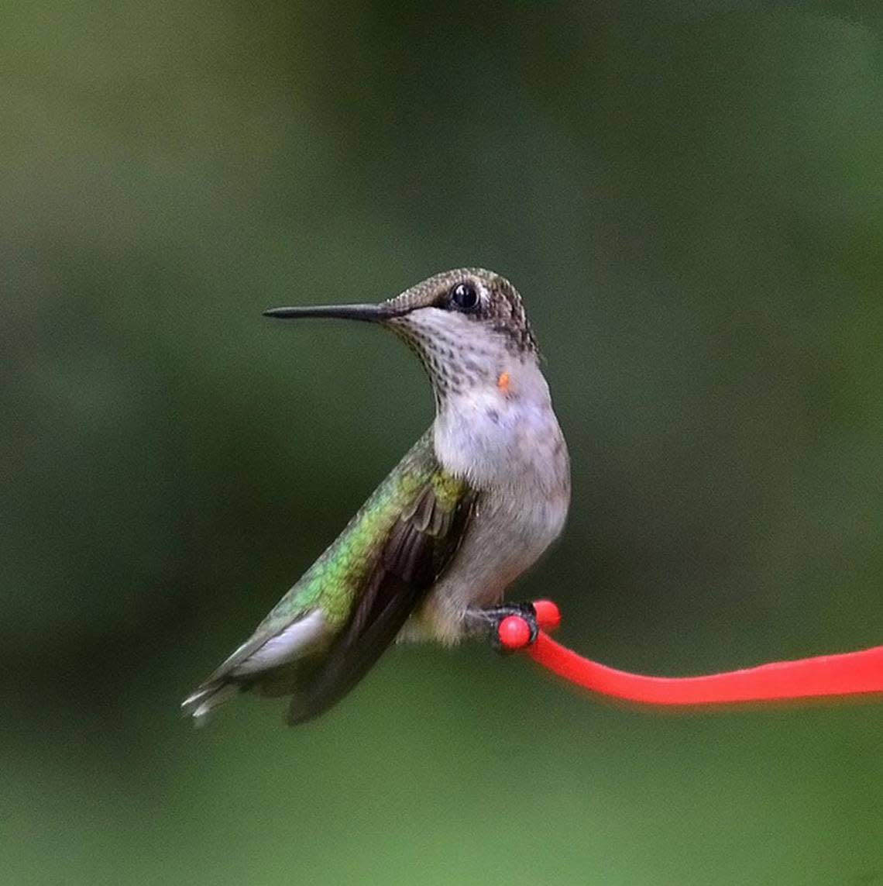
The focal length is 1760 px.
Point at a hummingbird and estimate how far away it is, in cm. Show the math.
Location: (422, 505)
Opposite edges: (302, 721), (525, 317)
Apparent size = sqrt((525 - 302)^2 + (721 - 317)^2) = 461 px
Physical size ≈ 6.1 cm
Distance = focal length * physical size / apparent size = 1760 * 6.1 / 461 = 23.3 cm
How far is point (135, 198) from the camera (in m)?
0.338
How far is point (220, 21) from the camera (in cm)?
33.8
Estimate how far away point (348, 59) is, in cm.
34.2
